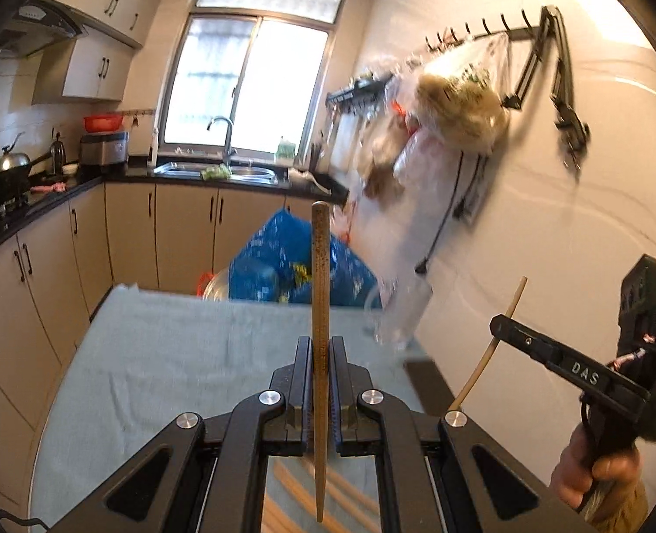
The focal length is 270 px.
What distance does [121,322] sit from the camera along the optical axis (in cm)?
39.3

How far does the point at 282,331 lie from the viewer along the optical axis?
0.52 m

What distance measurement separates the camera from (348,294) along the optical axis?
73.5 cm

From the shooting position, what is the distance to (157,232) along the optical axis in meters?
1.31

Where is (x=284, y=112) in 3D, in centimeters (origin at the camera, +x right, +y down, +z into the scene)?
(-31.3, -114.8, 174.5)

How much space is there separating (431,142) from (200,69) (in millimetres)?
1853

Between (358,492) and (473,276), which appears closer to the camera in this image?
(358,492)

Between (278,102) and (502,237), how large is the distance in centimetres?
180.8

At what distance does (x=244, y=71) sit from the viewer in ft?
4.95

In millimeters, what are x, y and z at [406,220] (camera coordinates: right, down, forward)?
(279, -164, 911)

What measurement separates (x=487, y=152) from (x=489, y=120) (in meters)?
0.09

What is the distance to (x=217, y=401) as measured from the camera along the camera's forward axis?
0.34 meters

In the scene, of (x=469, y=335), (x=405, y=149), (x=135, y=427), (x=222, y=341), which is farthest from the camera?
(x=405, y=149)

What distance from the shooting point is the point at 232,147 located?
5.749 feet

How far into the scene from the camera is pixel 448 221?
2.309ft

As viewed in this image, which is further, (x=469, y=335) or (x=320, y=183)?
(x=320, y=183)

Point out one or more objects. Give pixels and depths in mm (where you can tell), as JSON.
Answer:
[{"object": "tabletop", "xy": [170, 346], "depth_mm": 395}, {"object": "blue bag", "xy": [279, 268], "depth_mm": 842}, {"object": "dark-stained chopstick", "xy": [321, 298]}]

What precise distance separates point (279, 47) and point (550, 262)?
2105mm
